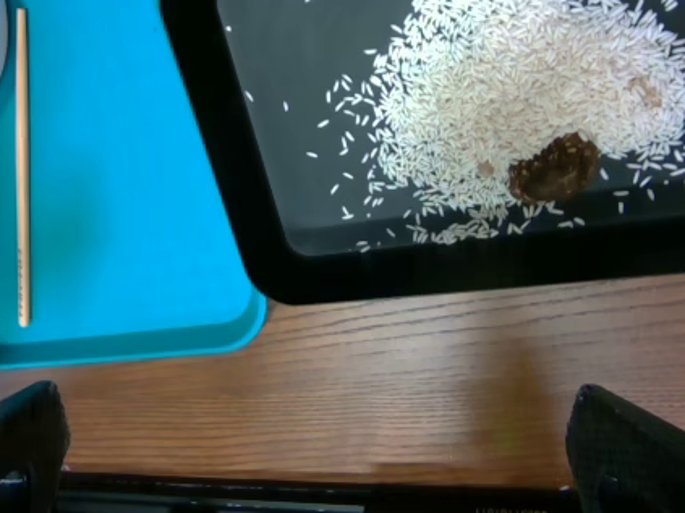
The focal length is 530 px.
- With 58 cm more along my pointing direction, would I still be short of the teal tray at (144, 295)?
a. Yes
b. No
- b. No
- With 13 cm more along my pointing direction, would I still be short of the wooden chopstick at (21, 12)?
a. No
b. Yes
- b. Yes
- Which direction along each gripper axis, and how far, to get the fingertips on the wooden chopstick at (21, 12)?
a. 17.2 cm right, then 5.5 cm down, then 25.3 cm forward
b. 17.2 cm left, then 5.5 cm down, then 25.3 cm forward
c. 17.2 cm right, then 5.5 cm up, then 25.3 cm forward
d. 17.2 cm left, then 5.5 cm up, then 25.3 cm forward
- d. 17.2 cm left, then 5.5 cm up, then 25.3 cm forward
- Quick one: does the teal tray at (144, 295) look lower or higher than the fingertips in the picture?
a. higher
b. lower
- a. higher
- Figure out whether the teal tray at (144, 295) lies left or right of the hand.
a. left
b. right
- a. left
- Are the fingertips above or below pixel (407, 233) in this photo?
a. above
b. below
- b. below
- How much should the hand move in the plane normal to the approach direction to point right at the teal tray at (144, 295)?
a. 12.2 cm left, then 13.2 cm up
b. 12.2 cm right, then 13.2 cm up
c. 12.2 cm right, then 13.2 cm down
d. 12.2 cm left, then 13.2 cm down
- d. 12.2 cm left, then 13.2 cm down
